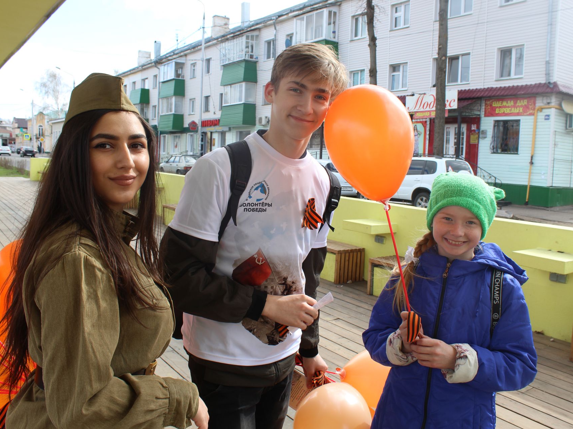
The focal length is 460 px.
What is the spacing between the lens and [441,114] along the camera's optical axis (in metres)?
13.0

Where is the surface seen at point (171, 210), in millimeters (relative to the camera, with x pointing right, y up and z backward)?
(-2513, 92, -9977)

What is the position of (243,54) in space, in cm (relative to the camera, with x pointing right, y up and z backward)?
(-256, 954, -2726)

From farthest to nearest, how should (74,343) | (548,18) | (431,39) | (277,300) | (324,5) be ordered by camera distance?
(324,5)
(431,39)
(548,18)
(277,300)
(74,343)

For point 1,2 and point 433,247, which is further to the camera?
point 1,2

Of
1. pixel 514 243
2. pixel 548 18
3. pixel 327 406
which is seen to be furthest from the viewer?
pixel 548 18

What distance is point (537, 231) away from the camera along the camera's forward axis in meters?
4.31

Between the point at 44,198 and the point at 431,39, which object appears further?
the point at 431,39

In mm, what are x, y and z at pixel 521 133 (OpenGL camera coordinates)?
(8092, 2804, -15589)

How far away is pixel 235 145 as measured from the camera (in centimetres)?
160

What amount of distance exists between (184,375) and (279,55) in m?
2.38

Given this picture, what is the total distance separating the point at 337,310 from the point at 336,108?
3424mm

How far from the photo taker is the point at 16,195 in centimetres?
1439

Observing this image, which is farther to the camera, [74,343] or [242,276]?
[242,276]

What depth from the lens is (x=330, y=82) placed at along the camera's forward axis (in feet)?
5.34

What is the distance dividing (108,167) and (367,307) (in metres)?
4.18

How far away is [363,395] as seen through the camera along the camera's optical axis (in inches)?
90.0

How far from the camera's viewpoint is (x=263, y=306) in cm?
150

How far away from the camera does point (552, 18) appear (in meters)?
14.8

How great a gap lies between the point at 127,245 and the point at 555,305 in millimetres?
4174

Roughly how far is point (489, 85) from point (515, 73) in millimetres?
918

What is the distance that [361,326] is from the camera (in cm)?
437

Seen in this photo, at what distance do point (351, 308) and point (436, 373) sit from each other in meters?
3.35
